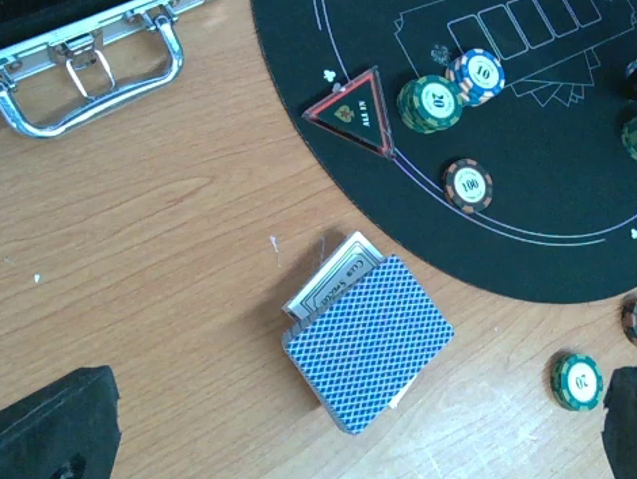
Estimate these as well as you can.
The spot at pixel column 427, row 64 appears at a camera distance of 39.4 centimetres.
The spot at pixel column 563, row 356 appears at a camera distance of 38.5 centimetres.
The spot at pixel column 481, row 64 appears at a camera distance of 39.3 centimetres.
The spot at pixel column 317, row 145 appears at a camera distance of 35.3 centimetres.
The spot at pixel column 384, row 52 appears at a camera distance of 38.4 centimetres.
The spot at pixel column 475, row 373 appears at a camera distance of 35.9 centimetres.
